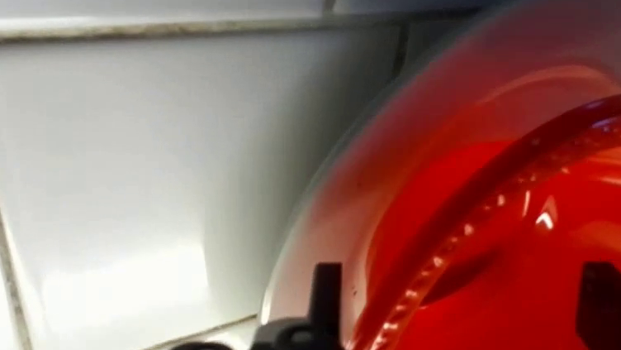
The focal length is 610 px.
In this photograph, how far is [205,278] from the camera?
0.190m

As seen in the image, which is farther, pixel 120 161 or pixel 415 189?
pixel 415 189

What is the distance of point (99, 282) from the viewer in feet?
0.562

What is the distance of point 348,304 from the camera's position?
0.178 metres

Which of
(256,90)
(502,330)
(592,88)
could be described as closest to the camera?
(256,90)

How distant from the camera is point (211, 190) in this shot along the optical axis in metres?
0.173

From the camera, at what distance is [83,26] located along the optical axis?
13.4 centimetres

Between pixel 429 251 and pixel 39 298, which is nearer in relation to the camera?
pixel 429 251

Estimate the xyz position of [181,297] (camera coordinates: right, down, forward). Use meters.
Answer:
(-0.040, 0.038, 0.189)

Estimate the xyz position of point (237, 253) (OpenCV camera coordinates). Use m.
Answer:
(-0.023, 0.025, 0.191)

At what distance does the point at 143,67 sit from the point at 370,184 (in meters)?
0.065

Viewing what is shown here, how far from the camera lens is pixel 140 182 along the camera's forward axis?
0.529 feet

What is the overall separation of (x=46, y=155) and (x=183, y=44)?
0.041m

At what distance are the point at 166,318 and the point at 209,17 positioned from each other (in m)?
0.095

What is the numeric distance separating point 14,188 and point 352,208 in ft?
0.272

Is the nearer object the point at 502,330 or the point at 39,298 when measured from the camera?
the point at 39,298

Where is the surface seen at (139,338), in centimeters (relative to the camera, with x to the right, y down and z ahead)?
(-5.3, 5.1, 19.0)

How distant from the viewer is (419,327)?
23.3 cm

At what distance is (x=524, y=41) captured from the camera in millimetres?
167

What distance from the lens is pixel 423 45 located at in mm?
182

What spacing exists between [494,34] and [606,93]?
0.078 metres

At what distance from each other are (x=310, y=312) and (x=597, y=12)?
4.83 inches

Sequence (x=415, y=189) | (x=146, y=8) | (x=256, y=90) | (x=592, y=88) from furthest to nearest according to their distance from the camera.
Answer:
(x=592, y=88) → (x=415, y=189) → (x=256, y=90) → (x=146, y=8)
